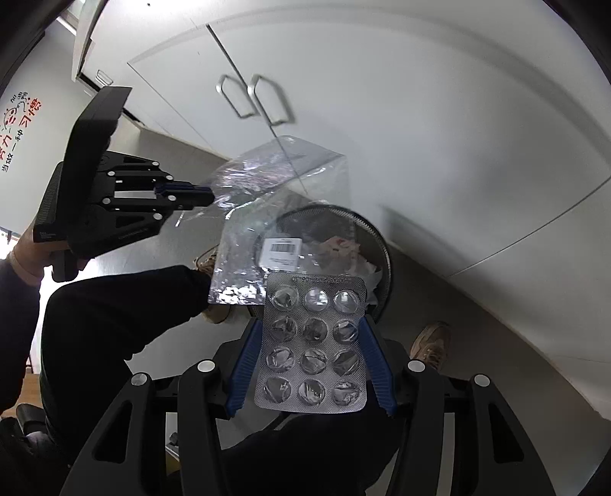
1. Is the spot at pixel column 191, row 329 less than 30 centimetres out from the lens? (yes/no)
no
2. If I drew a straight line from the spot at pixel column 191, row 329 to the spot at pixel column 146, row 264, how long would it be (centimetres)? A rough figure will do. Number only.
37
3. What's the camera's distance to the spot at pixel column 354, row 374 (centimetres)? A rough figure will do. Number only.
11
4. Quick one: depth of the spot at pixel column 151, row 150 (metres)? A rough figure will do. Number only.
1.02
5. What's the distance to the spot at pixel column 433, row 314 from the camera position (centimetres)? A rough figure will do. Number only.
56
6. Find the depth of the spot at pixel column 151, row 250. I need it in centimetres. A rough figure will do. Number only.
83
